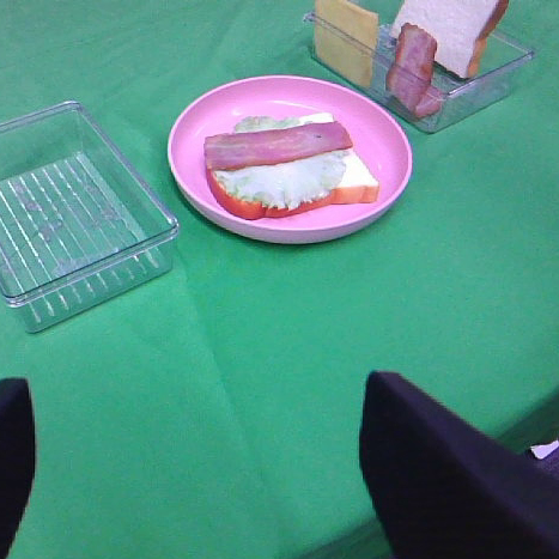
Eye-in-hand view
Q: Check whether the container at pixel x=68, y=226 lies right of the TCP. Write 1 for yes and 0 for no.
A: 0
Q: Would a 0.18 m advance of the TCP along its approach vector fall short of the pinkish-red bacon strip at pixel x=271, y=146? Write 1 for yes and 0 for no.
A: 1
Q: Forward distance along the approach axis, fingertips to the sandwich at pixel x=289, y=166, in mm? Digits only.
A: 397
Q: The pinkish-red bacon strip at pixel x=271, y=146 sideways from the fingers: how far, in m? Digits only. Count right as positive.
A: 0.073
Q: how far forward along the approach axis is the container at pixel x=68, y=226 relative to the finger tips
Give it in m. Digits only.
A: 0.377
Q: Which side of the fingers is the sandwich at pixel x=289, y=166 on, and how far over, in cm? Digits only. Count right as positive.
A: 8.6
